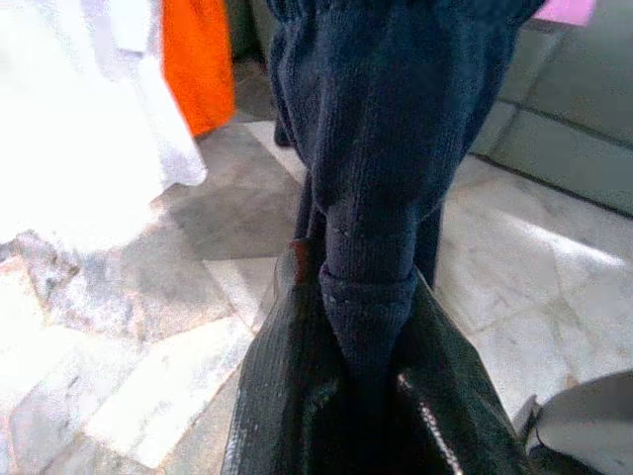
[request] How distant is the navy cloth at (377, 199) from the point at (489, 94), in m? Digits only.
[reply] 0.027
[request] What's the distance to the navy cloth at (377, 199) from the camera position, in m? Digits only.
[reply] 0.059
[request] Need the camera-distance difference: the point at (575, 237) minus the point at (10, 221). (in m) Digits only.
[reply] 0.198
[request] Give me the range from the camera to the point at (300, 288). (in m) Digits only.
[reply] 0.071
